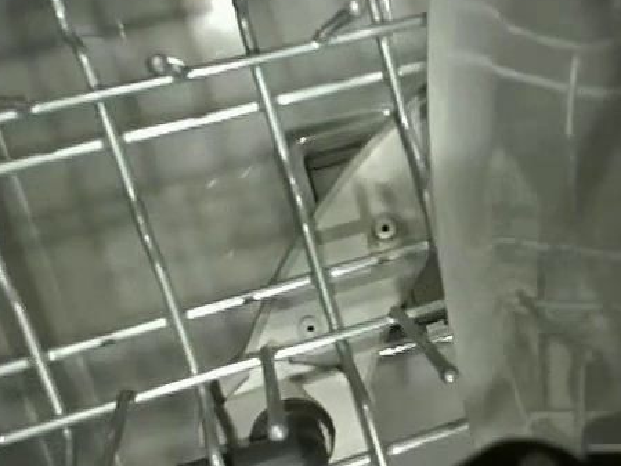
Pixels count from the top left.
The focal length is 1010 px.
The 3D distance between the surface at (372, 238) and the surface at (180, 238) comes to 41.5 cm.
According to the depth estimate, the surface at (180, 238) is 75.8 cm from the camera.
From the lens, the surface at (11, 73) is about 73.7 cm away.
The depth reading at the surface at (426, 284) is 35.5 cm.
